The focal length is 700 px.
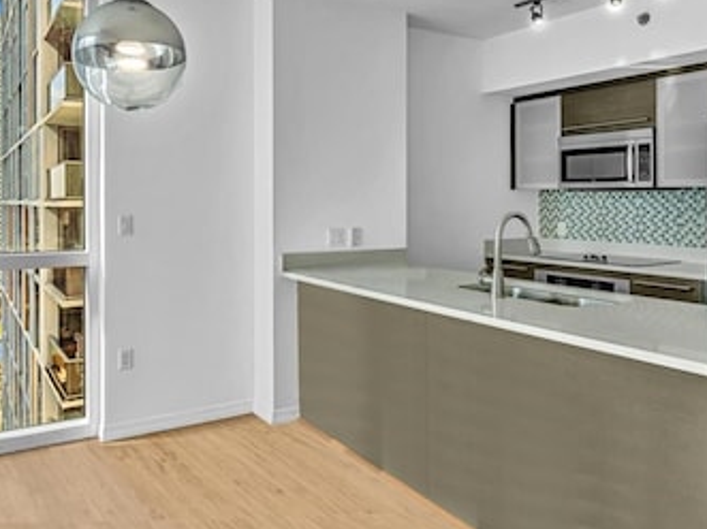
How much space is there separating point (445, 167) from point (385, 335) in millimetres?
2097

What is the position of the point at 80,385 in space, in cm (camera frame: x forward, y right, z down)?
(395, -152, 66)

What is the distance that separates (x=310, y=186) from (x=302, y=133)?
31 cm

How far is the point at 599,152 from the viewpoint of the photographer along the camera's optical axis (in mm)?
4684

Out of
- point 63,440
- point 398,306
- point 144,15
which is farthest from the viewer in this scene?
point 63,440

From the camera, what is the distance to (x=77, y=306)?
12.7ft

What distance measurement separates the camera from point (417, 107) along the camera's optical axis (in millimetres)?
4906

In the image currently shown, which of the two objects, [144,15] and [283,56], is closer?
[144,15]

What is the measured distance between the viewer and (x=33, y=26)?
369 centimetres

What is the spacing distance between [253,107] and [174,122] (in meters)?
0.50

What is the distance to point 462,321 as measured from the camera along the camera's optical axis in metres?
2.79

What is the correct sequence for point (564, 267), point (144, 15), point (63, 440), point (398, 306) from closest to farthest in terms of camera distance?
point (144, 15) → point (398, 306) → point (63, 440) → point (564, 267)

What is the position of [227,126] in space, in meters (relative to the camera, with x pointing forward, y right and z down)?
(4.09, -0.75, -0.82)

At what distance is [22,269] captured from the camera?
3699 millimetres

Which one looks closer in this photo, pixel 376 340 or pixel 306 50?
pixel 376 340

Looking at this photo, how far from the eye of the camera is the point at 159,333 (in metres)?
3.98

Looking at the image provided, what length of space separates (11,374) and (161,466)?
0.99 m

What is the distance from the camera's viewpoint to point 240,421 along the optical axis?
13.7 ft

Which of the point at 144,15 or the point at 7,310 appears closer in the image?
the point at 144,15

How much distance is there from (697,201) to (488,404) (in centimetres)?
273

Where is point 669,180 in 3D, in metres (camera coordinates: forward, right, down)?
(4.27, 1.91, -0.52)

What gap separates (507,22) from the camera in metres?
4.62

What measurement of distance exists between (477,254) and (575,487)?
3.03 m
